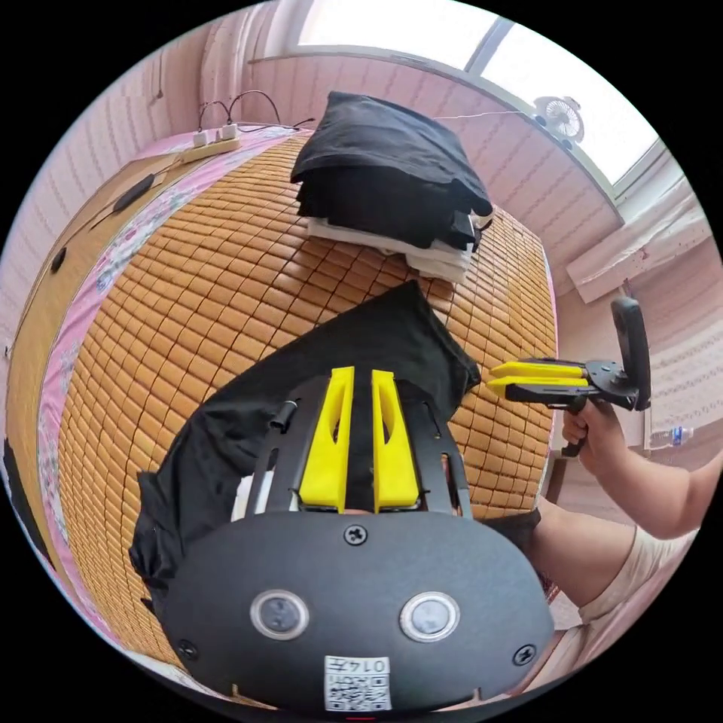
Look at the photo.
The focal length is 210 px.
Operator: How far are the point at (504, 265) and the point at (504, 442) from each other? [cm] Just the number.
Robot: 38.0
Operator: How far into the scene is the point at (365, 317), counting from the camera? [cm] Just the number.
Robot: 27.1
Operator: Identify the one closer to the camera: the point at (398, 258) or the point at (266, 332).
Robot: point at (266, 332)
